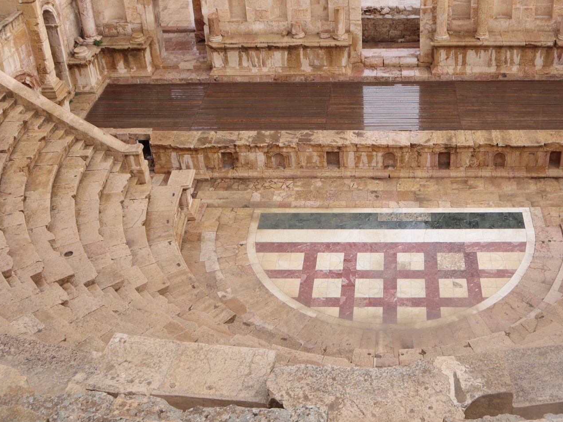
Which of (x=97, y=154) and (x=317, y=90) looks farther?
(x=317, y=90)

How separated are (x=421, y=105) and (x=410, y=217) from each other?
3551 millimetres

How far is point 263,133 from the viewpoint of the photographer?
657 inches

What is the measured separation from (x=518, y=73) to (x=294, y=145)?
6.37 meters

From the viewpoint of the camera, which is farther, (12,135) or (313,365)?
(12,135)

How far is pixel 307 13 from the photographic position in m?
18.6

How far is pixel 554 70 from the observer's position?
59.6ft

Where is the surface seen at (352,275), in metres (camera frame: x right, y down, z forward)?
(1.32, 1.18, 13.96)

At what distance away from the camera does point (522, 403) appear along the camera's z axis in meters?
7.62

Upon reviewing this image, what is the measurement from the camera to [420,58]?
18807 millimetres

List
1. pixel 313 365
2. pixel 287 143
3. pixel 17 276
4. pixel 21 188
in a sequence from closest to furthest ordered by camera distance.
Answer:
pixel 313 365, pixel 17 276, pixel 21 188, pixel 287 143

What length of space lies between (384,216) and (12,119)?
748cm

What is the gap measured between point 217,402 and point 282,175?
913cm

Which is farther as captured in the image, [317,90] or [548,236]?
[317,90]

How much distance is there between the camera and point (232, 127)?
1741 centimetres

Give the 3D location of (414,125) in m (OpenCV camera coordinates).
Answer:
(3.01, -1.92, 16.70)

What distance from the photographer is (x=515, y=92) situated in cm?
1768

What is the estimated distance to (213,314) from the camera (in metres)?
12.8

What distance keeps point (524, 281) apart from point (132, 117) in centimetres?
974

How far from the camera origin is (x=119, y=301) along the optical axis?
12.0 metres

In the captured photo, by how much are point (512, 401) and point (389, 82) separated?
39.4 feet

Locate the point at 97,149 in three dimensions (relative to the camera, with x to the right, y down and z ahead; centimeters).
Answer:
(-368, -127, 1588)

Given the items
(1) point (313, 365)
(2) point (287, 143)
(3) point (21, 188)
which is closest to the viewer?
(1) point (313, 365)
